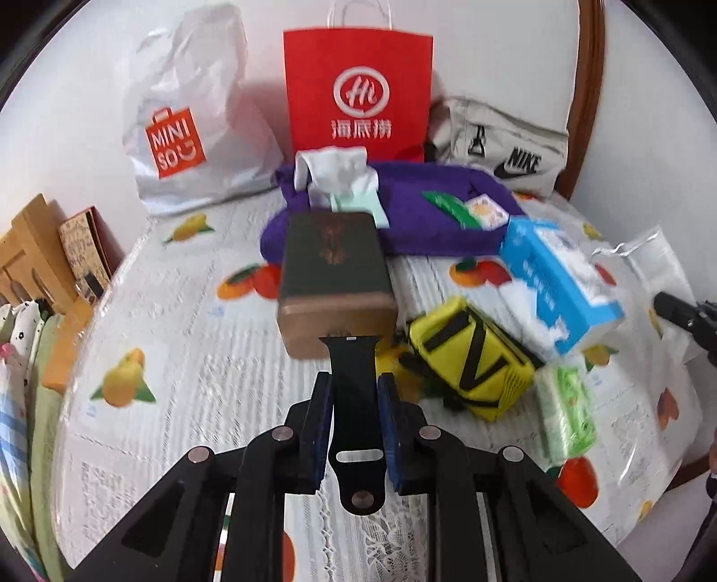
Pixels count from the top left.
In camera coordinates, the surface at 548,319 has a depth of 226 millimetres.
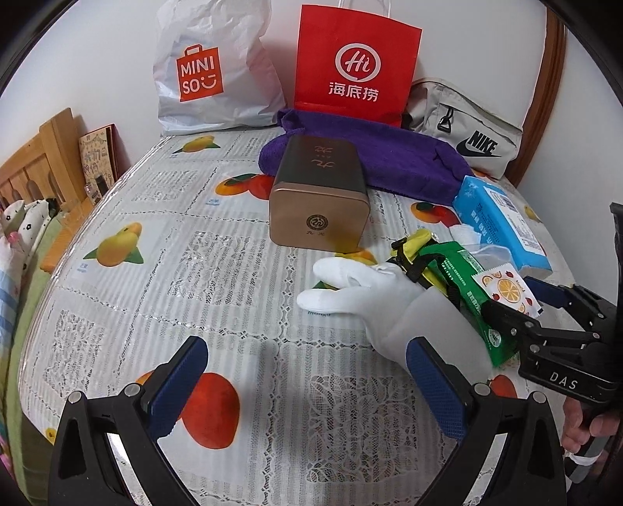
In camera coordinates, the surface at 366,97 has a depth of 365 millimetres.
